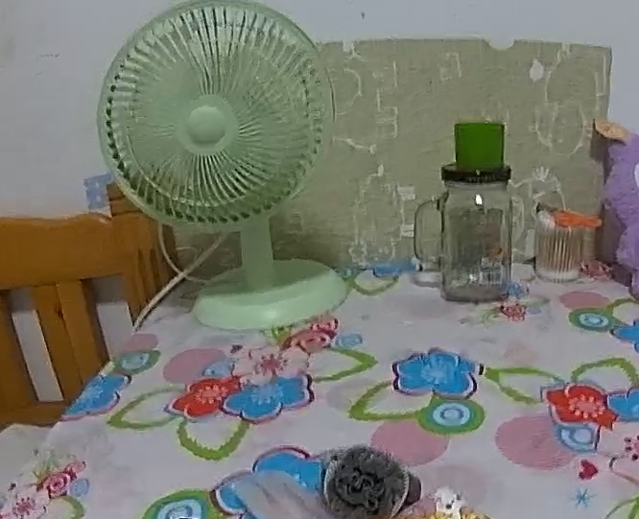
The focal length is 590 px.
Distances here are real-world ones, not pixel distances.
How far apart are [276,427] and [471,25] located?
0.52 meters

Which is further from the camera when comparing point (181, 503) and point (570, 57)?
point (570, 57)

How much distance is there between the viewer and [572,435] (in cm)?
36.7

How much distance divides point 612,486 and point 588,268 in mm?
436

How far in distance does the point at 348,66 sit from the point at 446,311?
324 mm

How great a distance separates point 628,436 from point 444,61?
0.49m

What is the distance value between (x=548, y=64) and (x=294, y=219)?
373 millimetres

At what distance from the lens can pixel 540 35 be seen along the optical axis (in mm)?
653

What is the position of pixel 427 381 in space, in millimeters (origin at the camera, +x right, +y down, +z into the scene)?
(87, 98, 464)

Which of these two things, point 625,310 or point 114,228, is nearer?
point 625,310

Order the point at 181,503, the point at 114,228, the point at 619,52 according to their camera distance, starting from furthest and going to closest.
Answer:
the point at 114,228 → the point at 619,52 → the point at 181,503

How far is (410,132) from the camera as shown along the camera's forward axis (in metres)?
0.71

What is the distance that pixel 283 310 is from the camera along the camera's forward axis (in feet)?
2.00

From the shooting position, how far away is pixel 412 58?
685 millimetres

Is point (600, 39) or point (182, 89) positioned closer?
point (182, 89)

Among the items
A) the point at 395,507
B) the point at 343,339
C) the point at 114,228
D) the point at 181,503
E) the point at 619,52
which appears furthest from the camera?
the point at 114,228

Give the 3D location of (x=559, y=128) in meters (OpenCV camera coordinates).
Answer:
(0.290, -0.173, 0.683)

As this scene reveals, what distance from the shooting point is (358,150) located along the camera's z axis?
0.73m

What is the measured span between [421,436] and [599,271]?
41.9cm

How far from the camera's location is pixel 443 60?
2.235 ft

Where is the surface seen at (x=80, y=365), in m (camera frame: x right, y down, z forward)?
(-0.363, 0.142, 0.826)

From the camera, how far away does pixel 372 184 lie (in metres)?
0.74

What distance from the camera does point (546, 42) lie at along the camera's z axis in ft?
2.15
